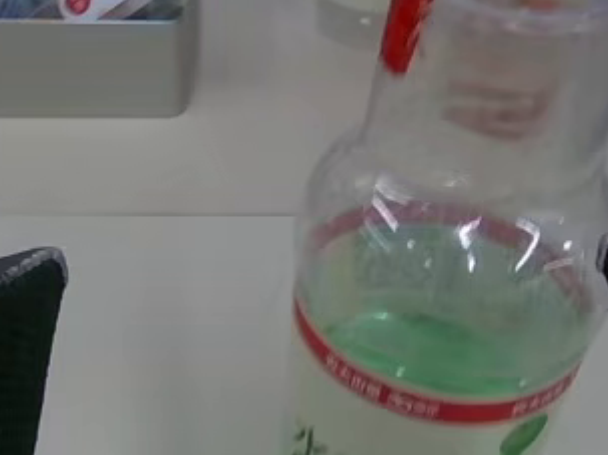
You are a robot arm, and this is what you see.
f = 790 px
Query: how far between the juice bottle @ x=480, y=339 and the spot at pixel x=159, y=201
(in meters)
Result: ~0.224 m
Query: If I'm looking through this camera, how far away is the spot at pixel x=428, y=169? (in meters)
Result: ~0.140 m
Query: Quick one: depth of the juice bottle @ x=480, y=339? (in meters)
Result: ~0.145 m
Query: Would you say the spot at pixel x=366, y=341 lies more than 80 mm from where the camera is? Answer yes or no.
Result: yes
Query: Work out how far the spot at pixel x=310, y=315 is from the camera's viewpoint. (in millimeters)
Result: ~158 mm
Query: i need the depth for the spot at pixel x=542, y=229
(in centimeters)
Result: ~13.9 cm
